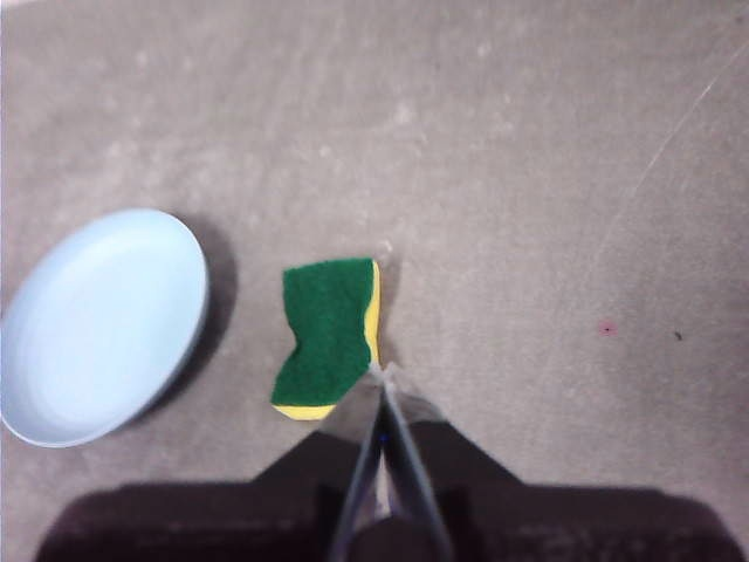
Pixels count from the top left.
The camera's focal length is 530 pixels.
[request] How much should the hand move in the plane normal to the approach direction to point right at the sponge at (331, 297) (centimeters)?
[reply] left 3.4 centimeters, then down 6.5 centimeters
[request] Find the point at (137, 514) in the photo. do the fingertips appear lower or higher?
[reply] higher
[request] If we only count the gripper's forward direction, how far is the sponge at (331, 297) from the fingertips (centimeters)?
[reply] 20.5 centimeters
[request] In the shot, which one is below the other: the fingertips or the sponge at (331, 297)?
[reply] the fingertips
